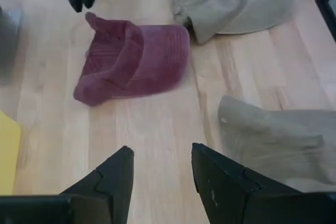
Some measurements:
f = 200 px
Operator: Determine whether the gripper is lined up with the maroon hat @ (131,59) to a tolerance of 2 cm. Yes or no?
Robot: no
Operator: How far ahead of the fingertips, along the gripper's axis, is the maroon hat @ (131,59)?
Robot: 226 mm
